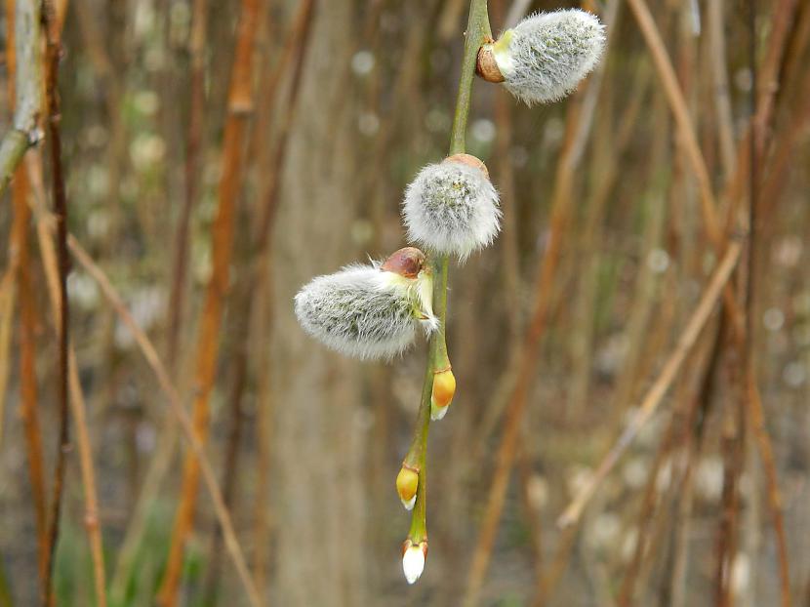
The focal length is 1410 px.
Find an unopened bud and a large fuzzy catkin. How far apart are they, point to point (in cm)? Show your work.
Unopened bud: at (442, 393), depth ≈ 25.8 cm
Large fuzzy catkin: at (366, 310), depth ≈ 27.4 cm
Difference across the image ≈ 2.1 cm
Depth difference = 27.4 − 25.8 = 1.6 cm
Distance = √(difference across the image² + depth difference²) = √(2.1² + 1.6²) = 2.6 cm
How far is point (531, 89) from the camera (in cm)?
28.2
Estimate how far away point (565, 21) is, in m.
0.28
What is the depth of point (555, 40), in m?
0.28
